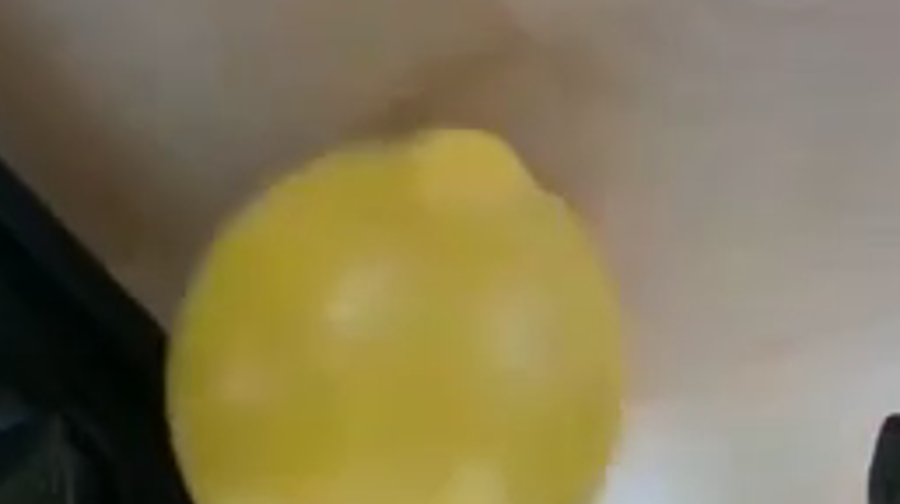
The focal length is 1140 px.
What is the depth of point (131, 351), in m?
0.129
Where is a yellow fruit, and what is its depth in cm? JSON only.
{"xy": [400, 320], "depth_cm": 9.3}
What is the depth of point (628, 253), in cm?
12.8
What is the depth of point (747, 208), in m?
0.122
